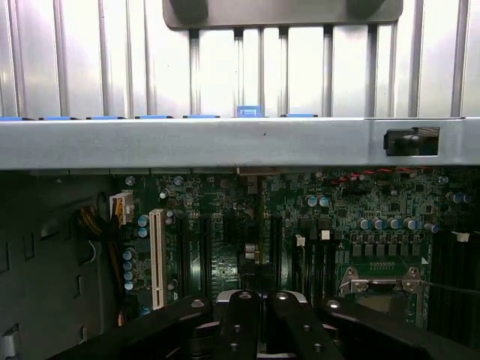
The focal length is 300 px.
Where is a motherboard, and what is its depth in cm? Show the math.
Location: (349, 232)
Endpoints: (124, 247), (431, 247)
Span in the image = 431 − 124 = 307 px
Actual span ≈ 27.2 cm
Distance = focal length × actual span / span in the image = 300 × 27.2 / 307 = 26.6 cm
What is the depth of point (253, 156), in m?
0.102
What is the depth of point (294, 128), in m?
0.102
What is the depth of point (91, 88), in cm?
26.6
